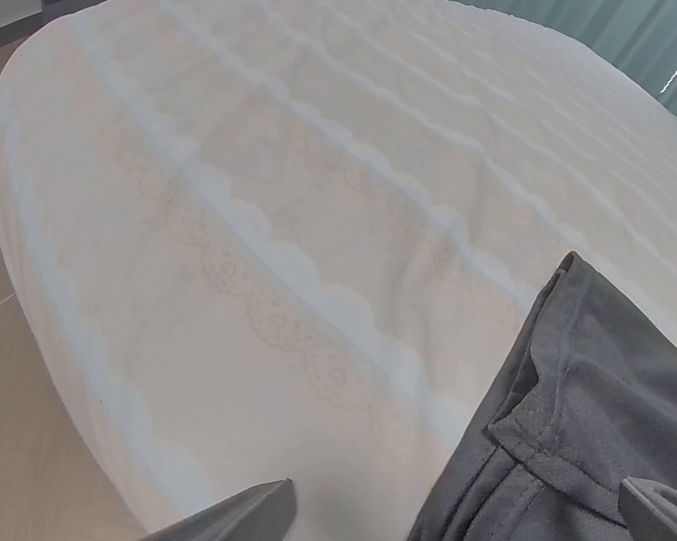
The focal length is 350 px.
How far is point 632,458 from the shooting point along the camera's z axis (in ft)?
0.310

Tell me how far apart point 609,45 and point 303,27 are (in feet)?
5.050

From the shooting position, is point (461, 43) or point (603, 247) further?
point (461, 43)

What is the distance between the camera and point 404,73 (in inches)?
11.33

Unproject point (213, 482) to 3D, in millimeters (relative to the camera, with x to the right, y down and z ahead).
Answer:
(-40, 60, 96)

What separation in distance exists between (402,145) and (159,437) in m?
0.189

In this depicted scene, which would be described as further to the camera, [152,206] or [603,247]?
[603,247]

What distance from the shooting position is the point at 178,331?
0.393 feet

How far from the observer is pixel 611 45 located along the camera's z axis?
106.1 centimetres

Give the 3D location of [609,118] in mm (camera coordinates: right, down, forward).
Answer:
(371, -240, 396)

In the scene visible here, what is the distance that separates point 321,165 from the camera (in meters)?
0.183

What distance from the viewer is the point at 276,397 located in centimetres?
11.0

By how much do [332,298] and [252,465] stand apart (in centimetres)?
6.4

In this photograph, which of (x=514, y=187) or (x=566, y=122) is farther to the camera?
(x=566, y=122)

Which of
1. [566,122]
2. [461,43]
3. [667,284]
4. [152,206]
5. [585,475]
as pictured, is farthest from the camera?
[461,43]

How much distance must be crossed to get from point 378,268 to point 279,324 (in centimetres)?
4.7

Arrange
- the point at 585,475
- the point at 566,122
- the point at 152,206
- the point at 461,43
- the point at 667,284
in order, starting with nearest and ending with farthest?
the point at 585,475 → the point at 152,206 → the point at 667,284 → the point at 566,122 → the point at 461,43

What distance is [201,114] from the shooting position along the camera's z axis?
19.5 cm

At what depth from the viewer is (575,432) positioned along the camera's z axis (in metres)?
0.098

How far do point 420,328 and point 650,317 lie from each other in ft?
0.530

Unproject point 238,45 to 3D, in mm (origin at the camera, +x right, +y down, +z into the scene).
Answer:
(-85, -170, 258)

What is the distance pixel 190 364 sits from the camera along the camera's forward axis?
11.4 centimetres
